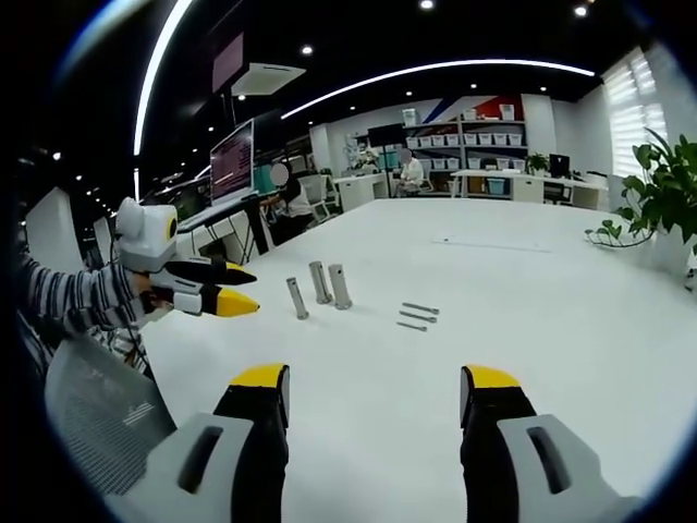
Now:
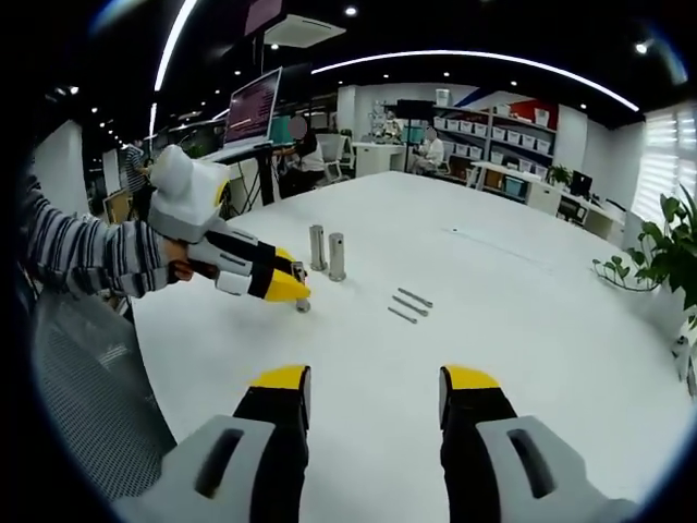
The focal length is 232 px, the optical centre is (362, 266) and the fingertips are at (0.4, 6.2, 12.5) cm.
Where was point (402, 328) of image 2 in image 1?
[412, 338]
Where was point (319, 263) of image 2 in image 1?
[324, 296]
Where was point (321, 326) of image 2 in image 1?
[332, 350]
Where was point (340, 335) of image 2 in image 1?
[354, 355]
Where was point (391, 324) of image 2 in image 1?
[401, 336]
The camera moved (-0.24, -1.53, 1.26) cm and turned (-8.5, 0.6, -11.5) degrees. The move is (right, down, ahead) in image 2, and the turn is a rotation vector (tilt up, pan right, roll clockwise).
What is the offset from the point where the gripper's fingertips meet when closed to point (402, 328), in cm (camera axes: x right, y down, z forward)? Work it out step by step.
Same point in image 1: (412, 338)
Lens distortion: too large to triangulate
Depth ≈ 25.0 cm
Right of the camera ≈ 4.5 cm
Down from the camera ≈ 6.9 cm
From the fingertips = (right, down, depth) - fingertips = (4.5, 6.9, 25.0) - (0.4, 6.2, 12.5) = (4.1, 0.7, 12.5) cm
Between the fingers? no
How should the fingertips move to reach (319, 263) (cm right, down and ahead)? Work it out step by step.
Same point in image 1: (324, 296)
Lens distortion: too large to triangulate
Depth ≈ 33.9 cm
Right of the camera = (x - centre x) × depth / focal length = (319 - 362) × 33.9 / 232 = -6.3 cm
Down from the camera = (y - centre y) × depth / focal length = (263 - 266) × 33.9 / 232 = -0.4 cm
From the fingertips = (right, down, depth) - fingertips = (-6.3, -0.4, 33.9) - (0.4, 6.2, 12.5) = (-6.7, -6.6, 21.4) cm
Between the fingers? no
